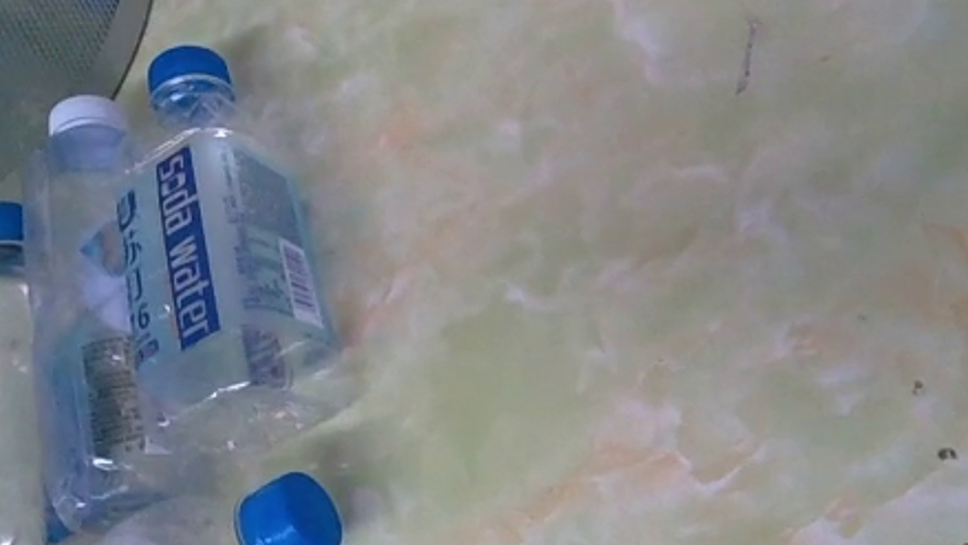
If the robot was trying to centre the blue-labelled bottle at (230, 310), did its aim overshoot to the left?
no

Say someone nudges the blue-labelled bottle at (230, 310) straight toward the middle of the picture. Would it slide right or left?
right

